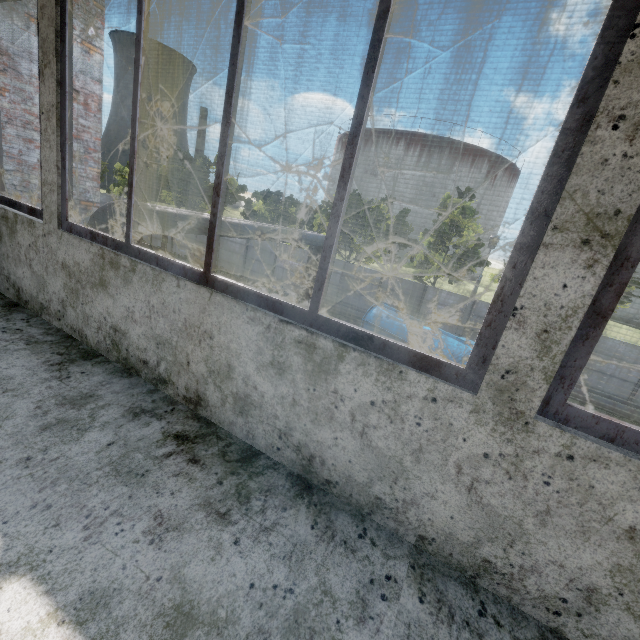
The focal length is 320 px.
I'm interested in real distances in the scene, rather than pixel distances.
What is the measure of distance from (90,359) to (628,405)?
69.5 feet

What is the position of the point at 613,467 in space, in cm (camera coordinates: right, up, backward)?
(101, -51, -110)

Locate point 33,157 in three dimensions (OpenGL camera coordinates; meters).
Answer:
(-6.41, 3.63, -7.16)

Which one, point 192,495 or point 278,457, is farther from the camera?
point 278,457

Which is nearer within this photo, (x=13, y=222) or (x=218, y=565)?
(x=218, y=565)

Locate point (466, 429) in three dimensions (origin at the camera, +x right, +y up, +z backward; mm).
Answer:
(596, -445, -1301)

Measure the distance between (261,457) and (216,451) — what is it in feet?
0.81

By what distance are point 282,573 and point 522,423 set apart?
108 cm

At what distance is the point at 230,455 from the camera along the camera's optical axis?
175 cm

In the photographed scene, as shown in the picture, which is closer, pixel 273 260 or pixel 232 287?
pixel 232 287

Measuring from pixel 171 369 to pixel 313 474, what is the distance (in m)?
1.12

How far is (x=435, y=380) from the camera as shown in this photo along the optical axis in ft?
4.35

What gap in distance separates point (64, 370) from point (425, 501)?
2.32 m

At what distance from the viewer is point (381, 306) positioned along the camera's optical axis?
52.9 feet

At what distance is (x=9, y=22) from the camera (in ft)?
20.4

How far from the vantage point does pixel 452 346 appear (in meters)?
12.8

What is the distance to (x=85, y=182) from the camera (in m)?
8.18

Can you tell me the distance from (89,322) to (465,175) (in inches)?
3546

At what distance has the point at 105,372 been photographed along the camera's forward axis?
2203 millimetres

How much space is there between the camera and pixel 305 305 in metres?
19.2

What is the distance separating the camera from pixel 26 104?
6.78 meters

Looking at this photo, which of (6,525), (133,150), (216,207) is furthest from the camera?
(133,150)

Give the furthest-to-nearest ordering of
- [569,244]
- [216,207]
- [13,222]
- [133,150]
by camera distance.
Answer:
[13,222] > [133,150] > [216,207] > [569,244]
